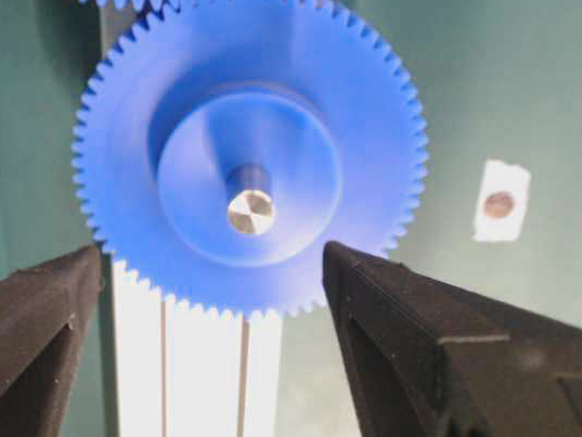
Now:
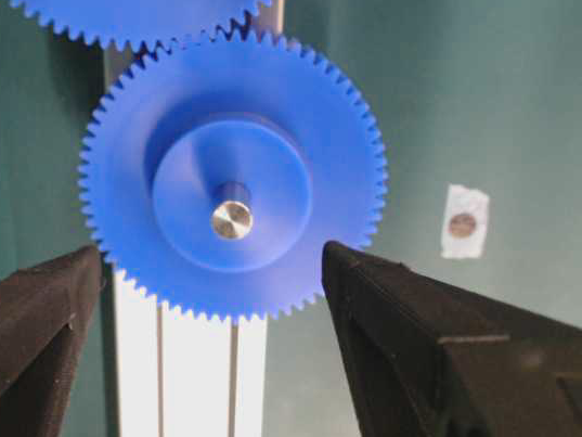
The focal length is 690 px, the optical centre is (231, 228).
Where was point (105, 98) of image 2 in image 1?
[102, 64]
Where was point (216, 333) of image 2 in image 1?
[225, 326]
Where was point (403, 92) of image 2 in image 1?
[440, 57]
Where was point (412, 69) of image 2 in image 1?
[451, 31]
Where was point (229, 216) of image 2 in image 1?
[248, 208]
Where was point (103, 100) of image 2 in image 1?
[100, 67]
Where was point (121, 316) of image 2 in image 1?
[122, 306]
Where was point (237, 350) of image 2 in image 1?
[249, 343]
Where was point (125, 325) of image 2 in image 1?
[125, 316]
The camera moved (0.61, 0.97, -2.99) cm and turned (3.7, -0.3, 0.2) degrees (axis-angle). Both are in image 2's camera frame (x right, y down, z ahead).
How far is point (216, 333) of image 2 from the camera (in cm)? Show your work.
Same point in image 1: (225, 326)
Lens distortion: small
Without the rotation = (225, 326) rotated by (-3.7, 0.3, -0.2) degrees = (229, 372)
Shift in y = 372 - 333 = 39 px
Pixels from centre = 372 - 228 = 144 px
Depth = (focal length * move down - pixels from centre * move ahead) / shift = (690 * 0.97 - 144 * (-2.99)) / 39 = (669.3 - (-430.56)) / 39 = 1099.86 / 39 = 28.2 cm
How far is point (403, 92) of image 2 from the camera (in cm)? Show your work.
Same point in image 1: (440, 57)
Lens distortion: small
Without the rotation = (440, 57) rotated by (-3.7, 0.3, -0.2) degrees = (441, 103)
Shift in x = 441 - 403 = 38 px
Pixels from centre = 441 - 231 = 210 px
Depth = (focal length * move right - pixels from centre * move ahead) / shift = (690 * 0.61 - 210 * (-2.99)) / 38 = (420.9 - (-627.9)) / 38 = 1048.8 / 38 = 27.6 cm
